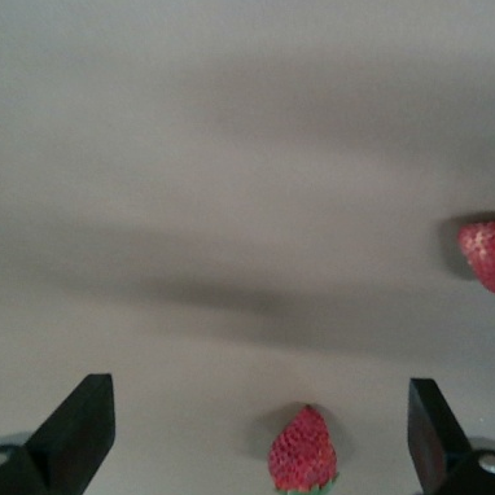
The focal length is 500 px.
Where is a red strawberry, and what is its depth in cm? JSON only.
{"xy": [302, 454], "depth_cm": 21.9}
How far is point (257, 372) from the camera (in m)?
0.23
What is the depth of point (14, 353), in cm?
22.1
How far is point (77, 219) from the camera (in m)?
0.20
